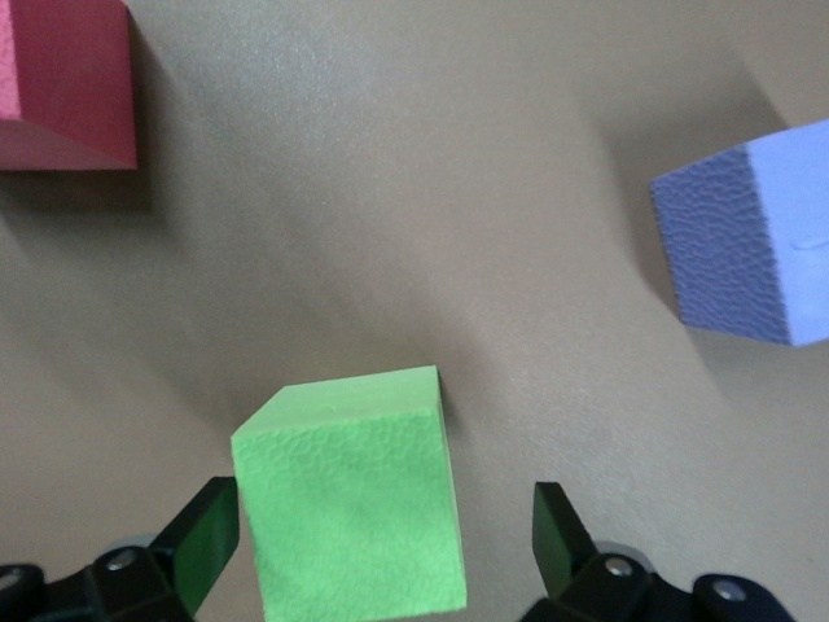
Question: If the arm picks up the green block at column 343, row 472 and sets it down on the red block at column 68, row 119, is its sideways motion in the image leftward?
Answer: yes

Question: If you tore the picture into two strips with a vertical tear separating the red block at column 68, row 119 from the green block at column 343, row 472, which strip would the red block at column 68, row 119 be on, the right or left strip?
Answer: left

